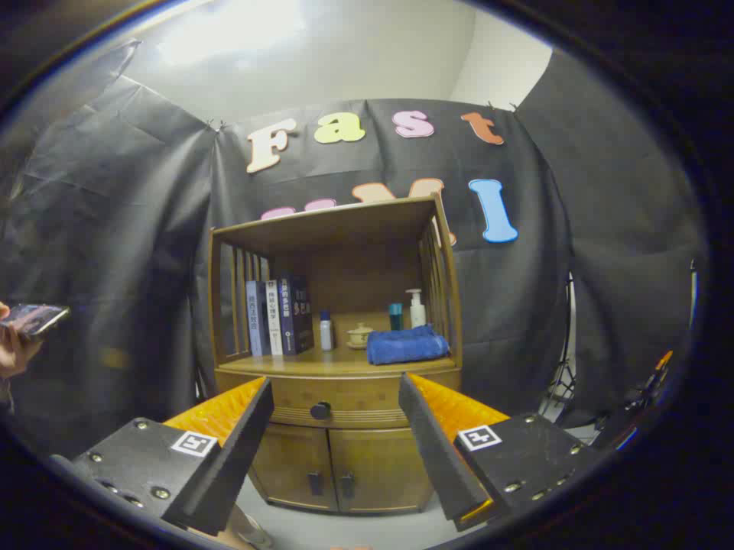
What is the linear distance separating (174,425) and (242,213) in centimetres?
111.1

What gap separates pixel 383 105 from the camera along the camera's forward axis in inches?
42.44

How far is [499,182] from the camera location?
3.187 ft

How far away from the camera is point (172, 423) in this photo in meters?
0.062

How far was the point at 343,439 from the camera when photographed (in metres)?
0.410

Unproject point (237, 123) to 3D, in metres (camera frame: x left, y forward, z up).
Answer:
(0.740, 1.097, 1.086)

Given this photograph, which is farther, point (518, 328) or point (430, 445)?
point (518, 328)

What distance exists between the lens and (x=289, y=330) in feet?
2.221

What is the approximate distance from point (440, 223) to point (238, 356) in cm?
63.4

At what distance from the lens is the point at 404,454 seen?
394 mm

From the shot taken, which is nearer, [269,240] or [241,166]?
[269,240]

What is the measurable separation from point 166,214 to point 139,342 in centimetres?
55.4

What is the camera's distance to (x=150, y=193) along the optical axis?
620 mm

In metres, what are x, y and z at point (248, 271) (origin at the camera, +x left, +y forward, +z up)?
(0.369, 0.726, 0.015)

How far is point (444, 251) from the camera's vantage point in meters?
0.513

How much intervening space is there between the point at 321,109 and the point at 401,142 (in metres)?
0.529

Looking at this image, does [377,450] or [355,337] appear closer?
[377,450]
